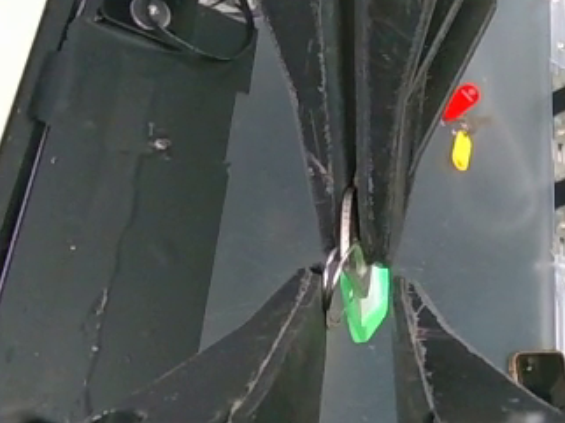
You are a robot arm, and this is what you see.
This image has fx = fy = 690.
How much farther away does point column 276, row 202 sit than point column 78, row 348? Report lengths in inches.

3.9

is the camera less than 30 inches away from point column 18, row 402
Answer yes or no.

yes

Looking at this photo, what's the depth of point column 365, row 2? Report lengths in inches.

5.0

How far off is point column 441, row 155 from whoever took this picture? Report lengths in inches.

26.1

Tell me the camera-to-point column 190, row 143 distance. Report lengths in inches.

21.3

